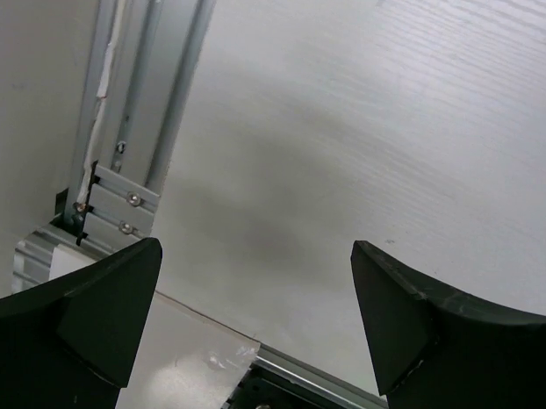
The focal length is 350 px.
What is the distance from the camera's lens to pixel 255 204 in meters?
0.233

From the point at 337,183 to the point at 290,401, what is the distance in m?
0.206

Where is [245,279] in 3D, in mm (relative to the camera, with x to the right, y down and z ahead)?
(-21, 57, 262)

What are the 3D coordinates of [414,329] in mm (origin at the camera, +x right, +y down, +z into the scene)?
(35, 31, 85)

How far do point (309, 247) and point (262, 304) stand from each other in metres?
0.066

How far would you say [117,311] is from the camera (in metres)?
0.109

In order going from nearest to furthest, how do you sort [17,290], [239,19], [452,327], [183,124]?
1. [452,327]
2. [239,19]
3. [183,124]
4. [17,290]

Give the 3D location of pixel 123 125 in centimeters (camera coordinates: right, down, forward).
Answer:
(-11.1, -5.9, 25.4)

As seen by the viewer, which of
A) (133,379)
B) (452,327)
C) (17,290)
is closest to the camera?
(452,327)

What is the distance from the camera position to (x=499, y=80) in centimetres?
17.8

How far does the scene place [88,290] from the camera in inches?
3.61

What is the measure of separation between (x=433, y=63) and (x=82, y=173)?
0.264 m

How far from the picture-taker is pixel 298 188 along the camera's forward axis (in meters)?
0.223

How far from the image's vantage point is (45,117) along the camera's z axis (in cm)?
24.1

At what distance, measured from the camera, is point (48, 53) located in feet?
0.712

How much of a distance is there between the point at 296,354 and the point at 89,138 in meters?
0.240

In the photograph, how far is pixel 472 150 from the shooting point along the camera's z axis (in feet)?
0.637

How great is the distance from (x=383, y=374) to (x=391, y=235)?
0.127 metres

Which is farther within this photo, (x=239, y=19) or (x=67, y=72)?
(x=67, y=72)

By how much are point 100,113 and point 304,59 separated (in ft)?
0.527

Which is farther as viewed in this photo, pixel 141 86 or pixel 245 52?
pixel 141 86

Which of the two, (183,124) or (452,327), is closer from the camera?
(452,327)

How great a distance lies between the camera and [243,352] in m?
0.290
